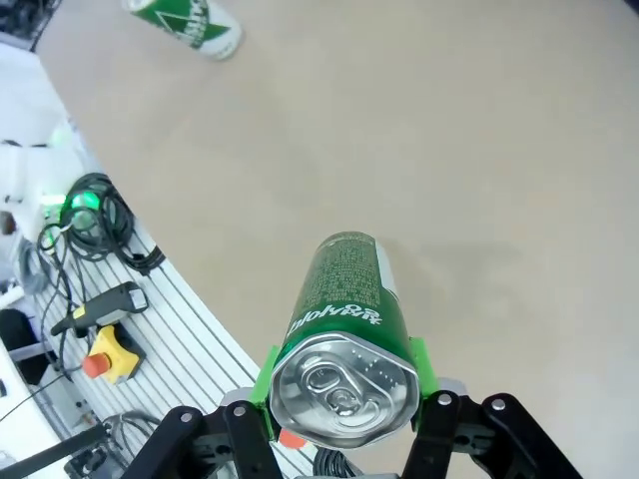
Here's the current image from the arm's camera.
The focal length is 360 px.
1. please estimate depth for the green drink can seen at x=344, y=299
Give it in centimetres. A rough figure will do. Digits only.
12
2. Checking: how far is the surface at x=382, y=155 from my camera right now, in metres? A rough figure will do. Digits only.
0.32
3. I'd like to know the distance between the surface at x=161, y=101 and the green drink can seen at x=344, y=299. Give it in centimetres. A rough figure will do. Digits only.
40
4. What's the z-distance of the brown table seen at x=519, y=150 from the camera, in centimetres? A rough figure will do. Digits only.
27
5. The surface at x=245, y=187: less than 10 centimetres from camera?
No
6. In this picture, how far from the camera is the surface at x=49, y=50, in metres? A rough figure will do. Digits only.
0.50
